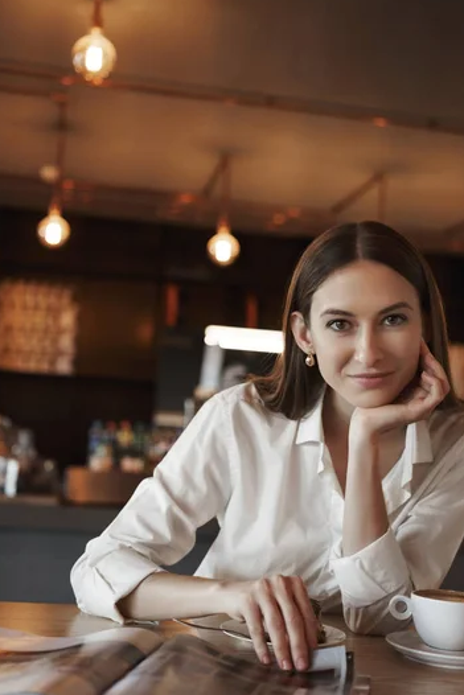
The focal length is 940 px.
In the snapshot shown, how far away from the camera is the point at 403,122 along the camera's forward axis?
13.8 ft

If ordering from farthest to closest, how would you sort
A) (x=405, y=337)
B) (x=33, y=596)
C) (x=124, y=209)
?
1. (x=124, y=209)
2. (x=33, y=596)
3. (x=405, y=337)

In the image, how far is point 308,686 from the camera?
0.94 metres

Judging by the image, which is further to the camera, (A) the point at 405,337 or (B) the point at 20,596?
(B) the point at 20,596

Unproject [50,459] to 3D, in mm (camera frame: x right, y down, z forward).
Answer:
(-1266, 781, 6578)

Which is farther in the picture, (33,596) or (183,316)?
(183,316)

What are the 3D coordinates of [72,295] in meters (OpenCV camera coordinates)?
(-1.14, -0.37, 6.69)

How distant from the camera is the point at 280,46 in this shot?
3.47 metres

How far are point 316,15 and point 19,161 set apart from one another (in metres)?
2.71

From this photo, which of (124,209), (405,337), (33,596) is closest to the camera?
(405,337)

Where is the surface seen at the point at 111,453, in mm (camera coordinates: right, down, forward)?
(-791, 700, 6183)

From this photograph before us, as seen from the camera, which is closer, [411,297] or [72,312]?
[411,297]

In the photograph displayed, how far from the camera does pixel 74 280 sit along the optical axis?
6704mm

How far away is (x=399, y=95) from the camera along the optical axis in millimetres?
3847

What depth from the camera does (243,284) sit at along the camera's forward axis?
22.5ft

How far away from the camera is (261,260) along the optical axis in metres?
6.89

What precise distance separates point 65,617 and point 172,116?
345cm

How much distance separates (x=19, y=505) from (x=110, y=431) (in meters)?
3.70

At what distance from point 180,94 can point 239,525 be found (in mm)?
2830

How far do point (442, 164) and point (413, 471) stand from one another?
361 cm

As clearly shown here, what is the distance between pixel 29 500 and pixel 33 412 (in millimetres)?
3072

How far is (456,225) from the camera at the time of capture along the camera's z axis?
6269mm

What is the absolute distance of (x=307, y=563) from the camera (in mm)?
1557
